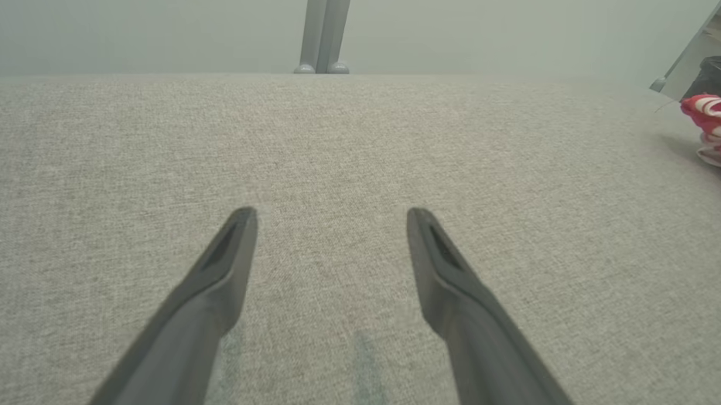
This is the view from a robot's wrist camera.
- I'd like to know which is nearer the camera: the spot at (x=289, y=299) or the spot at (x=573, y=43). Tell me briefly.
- Should be the spot at (x=289, y=299).
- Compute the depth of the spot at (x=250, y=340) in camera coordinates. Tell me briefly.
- Around 126 mm.
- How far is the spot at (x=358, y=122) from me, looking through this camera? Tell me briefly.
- It's about 254 mm away.
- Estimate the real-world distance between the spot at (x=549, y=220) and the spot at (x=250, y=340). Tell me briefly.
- ~172 mm
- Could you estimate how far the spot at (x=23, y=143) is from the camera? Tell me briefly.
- Estimated at 167 mm.
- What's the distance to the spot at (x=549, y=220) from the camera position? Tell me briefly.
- It's roughly 218 mm from the lens.
